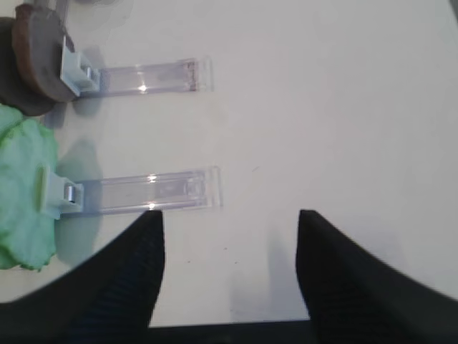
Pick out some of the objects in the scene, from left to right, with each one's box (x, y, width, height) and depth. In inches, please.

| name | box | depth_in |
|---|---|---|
| brown round patty | [0, 17, 55, 99] | 12.1 |
| green lettuce | [0, 119, 57, 150] | 10.0 |
| brown round patty | [12, 4, 64, 98] | 11.6 |
| white plastic clip | [39, 166, 45, 53] | 11.4 |
| white plastic clip | [60, 37, 40, 60] | 13.1 |
| clear plastic rail | [62, 167, 160, 50] | 12.9 |
| clear plastic rail | [81, 58, 132, 39] | 14.7 |

